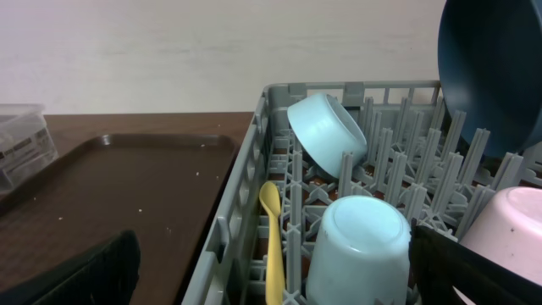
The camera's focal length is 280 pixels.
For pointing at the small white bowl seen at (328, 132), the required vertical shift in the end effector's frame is down.
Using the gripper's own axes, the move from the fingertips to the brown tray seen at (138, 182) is 19.7 cm to the left, 14.2 cm down and 28.0 cm forward.
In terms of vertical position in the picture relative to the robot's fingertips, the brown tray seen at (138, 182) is further up.
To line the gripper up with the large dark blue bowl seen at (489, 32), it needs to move 26.2 cm to the right.
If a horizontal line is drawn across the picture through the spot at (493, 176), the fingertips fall below it.
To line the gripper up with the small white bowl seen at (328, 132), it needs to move 6.7 cm to the right.
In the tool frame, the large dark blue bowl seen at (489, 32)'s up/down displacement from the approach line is 6.5 cm up.
